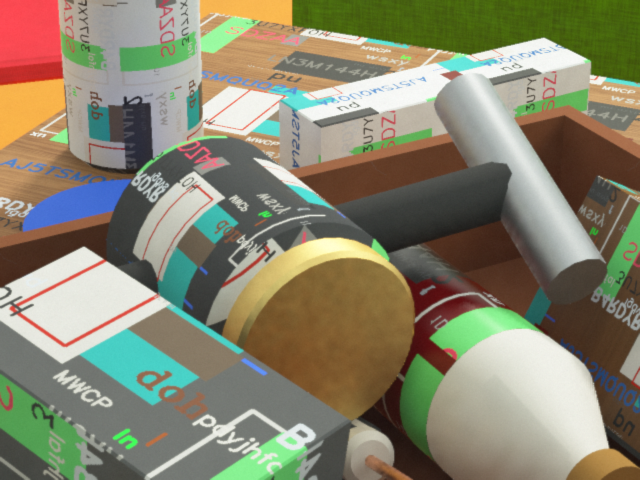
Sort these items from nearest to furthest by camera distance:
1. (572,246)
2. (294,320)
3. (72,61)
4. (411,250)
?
1. (294,320)
2. (572,246)
3. (411,250)
4. (72,61)

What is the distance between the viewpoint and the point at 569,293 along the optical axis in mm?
720

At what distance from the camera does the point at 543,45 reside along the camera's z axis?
1051mm

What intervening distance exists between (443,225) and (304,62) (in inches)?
16.75

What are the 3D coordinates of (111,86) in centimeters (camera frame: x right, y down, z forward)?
(-11.1, -8.2, 95.9)

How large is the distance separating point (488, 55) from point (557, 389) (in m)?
0.40

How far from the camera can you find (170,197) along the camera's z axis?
70.7 cm

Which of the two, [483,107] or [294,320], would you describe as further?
[483,107]

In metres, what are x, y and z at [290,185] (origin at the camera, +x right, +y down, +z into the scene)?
(-0.011, -0.021, 0.703)

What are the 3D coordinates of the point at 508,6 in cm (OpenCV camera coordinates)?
(13.4, -16.6, 128.6)

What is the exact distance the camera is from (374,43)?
3.828 ft

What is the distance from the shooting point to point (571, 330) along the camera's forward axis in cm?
74.7

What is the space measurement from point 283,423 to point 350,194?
0.939 feet

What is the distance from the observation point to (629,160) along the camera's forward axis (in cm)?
83.3

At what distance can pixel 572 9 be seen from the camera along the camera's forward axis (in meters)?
1.27

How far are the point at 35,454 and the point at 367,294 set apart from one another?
15.9cm

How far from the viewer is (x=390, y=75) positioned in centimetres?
101.0

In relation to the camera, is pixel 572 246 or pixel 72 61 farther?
pixel 72 61

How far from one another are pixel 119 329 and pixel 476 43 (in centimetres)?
77.1

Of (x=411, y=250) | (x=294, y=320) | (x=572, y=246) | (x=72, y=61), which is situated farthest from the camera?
(x=72, y=61)

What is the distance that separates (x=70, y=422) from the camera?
0.54 meters

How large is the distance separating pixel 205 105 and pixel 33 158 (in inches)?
4.69

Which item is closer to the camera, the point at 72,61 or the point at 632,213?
the point at 632,213
